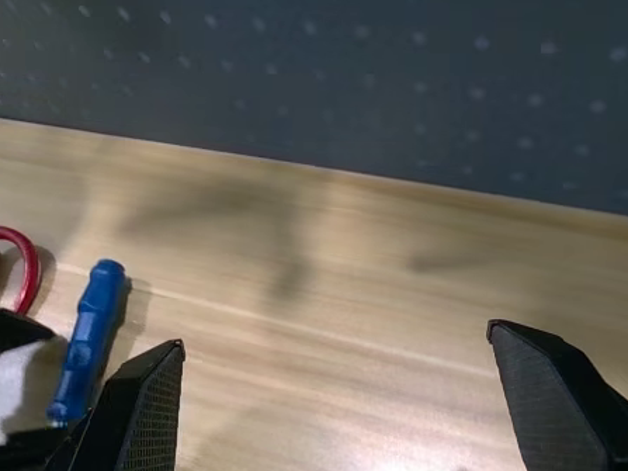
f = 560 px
I'm curious how wide the small blue-handled screwdriver at x=100, y=300 is. No need to be exact.
Answer: 16 mm
For this image, determine the depth of the small blue-handled screwdriver at x=100, y=300.
1) 36 mm
2) 132 mm
3) 254 mm
4) 69 mm
Answer: 3)
I need the length of the small blue-handled screwdriver at x=100, y=300.
1) 78 mm
2) 51 mm
Answer: 1)
